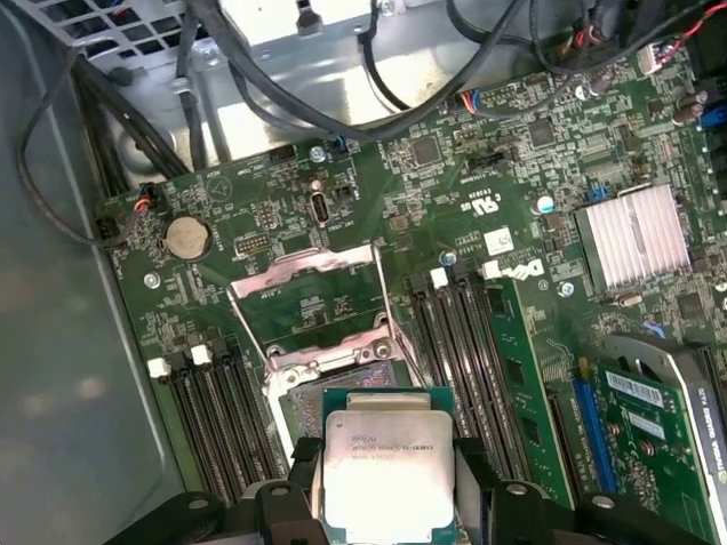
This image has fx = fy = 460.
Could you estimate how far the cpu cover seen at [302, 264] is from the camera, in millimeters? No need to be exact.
221 millimeters

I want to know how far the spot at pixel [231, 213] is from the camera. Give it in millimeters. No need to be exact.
220 millimeters

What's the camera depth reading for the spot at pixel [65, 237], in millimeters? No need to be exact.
191 millimeters

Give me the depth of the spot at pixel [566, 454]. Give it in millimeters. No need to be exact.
228 millimeters

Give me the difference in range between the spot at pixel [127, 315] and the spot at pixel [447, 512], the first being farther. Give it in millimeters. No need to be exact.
74 millimeters

